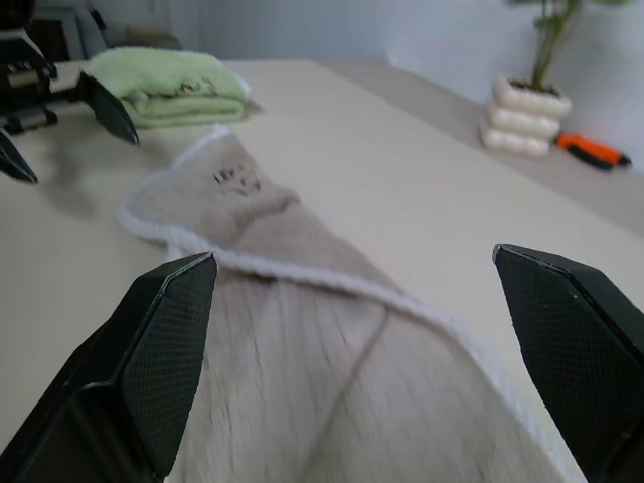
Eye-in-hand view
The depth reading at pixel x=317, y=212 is 13.3 inches.
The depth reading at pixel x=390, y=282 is 10.8 inches.
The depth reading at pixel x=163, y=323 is 2.7 inches.
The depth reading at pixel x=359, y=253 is 11.7 inches.
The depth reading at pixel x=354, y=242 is 12.1 inches.
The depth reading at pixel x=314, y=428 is 7.2 inches.
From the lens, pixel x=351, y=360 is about 8.6 inches away.
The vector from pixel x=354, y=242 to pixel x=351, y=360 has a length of 4.4 inches.
